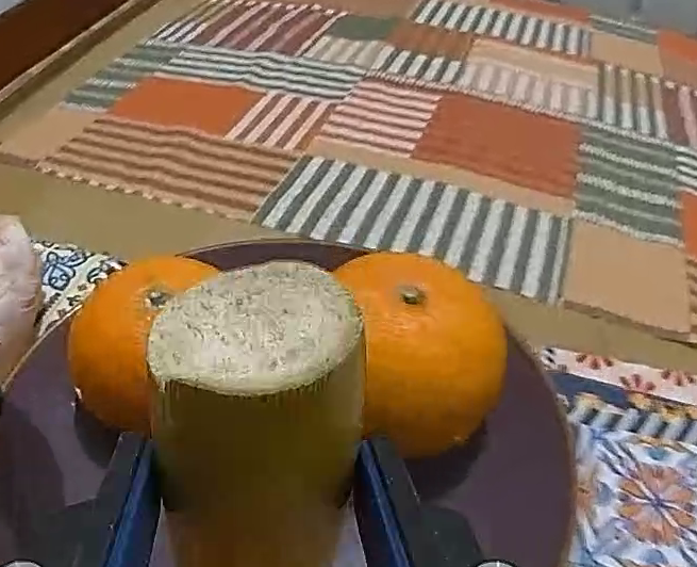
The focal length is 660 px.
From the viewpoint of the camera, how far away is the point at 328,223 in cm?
61.6

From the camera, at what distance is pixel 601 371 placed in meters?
0.494

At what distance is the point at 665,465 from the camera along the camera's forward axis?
0.221 m

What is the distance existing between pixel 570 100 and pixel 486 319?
2.357ft

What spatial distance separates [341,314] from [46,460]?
0.487 ft

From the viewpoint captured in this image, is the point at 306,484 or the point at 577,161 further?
the point at 577,161

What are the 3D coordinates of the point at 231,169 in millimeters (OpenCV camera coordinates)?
(-122, -120, 680)

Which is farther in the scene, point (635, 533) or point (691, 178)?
point (691, 178)

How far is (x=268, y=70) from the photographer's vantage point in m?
0.852

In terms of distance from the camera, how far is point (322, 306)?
0.348ft

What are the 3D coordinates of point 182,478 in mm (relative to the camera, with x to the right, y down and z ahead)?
(-27, 32, 103)

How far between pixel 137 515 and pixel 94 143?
2.336 feet

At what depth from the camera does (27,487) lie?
18.9 cm

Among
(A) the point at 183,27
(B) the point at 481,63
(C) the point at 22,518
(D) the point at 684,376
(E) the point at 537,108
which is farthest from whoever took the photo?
(A) the point at 183,27

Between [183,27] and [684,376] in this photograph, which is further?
[183,27]

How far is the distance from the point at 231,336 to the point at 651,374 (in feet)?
1.573

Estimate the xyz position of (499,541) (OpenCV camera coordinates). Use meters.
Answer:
(0.047, 0.076, 0.184)

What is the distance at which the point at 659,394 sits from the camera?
1.567ft

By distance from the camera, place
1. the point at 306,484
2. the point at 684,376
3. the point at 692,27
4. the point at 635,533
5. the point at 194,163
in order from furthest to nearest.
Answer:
the point at 692,27 → the point at 194,163 → the point at 684,376 → the point at 635,533 → the point at 306,484

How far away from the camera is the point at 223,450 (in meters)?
0.096

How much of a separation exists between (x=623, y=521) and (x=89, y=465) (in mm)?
185

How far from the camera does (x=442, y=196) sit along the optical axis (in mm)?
652

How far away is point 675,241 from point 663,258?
3.6cm
